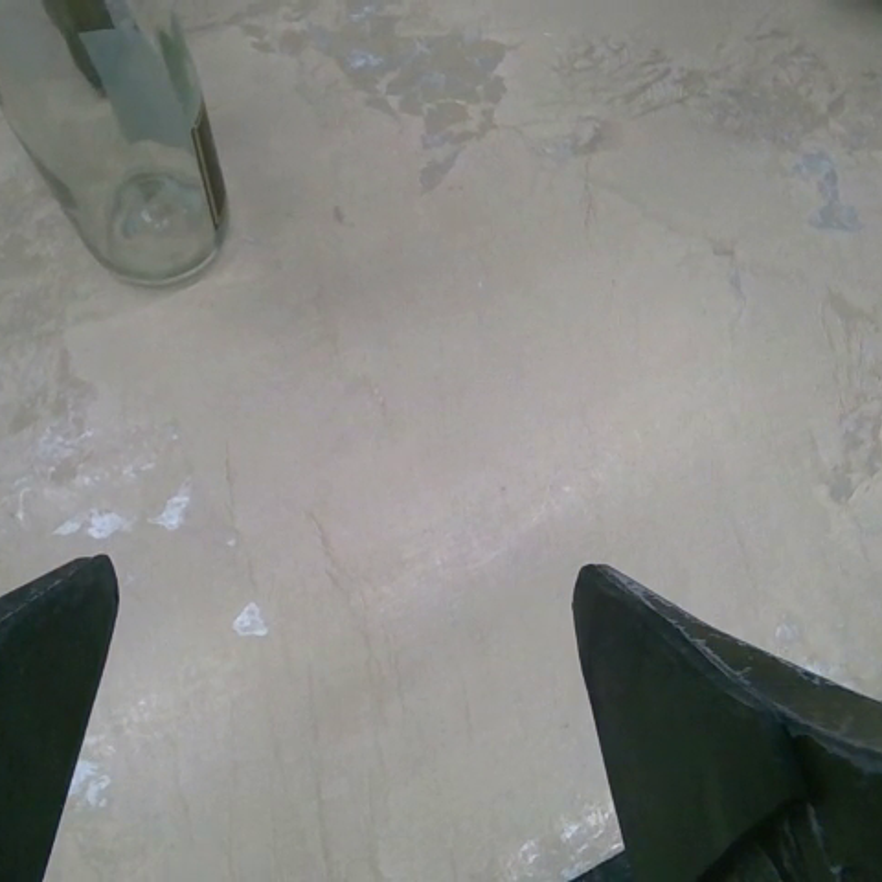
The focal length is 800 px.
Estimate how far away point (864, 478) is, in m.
0.44
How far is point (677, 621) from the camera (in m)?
0.11
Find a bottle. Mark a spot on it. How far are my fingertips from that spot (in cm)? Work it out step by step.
Where the fingertips would meet: at (343, 576), depth ≈ 14.8 cm
Bottle: at (89, 65), depth ≈ 28.8 cm
Forward = object depth − fingertip depth = 28.8 − 14.8 = 14.0 cm
Right of the fingertips ≈ -10.0 cm
Down from the fingertips ≈ -16.3 cm
Total distance = √(forward² + right² + down²) = √(14.0² + (-10.0)² + (-16.3)²) = 23.7 cm
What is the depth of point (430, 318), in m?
0.45
